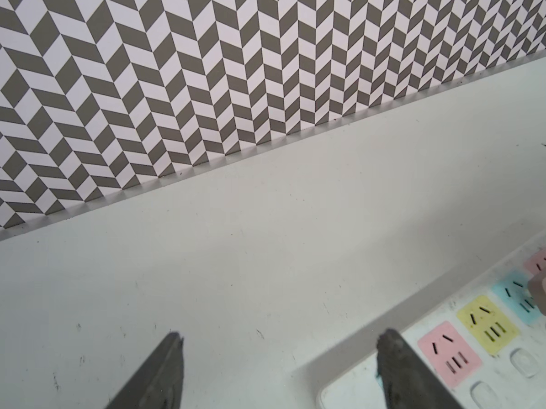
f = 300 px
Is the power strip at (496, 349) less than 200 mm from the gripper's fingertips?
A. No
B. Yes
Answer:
A. No
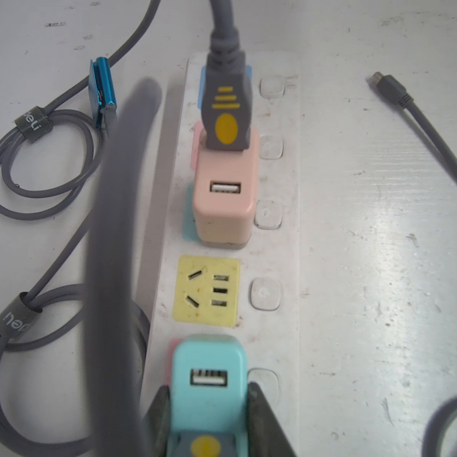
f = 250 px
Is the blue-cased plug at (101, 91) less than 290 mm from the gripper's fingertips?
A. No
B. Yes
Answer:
B. Yes
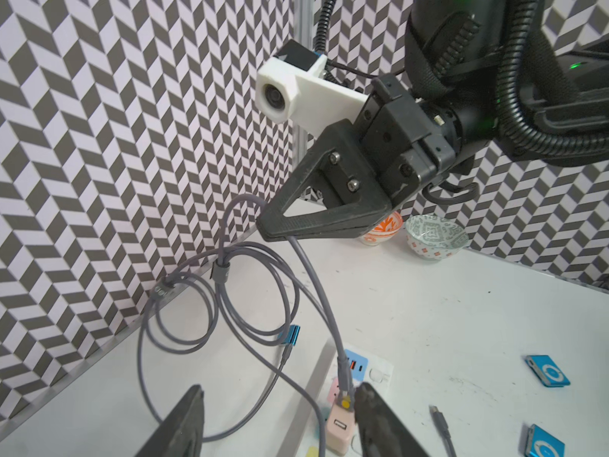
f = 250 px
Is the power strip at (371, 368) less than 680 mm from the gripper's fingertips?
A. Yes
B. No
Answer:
A. Yes
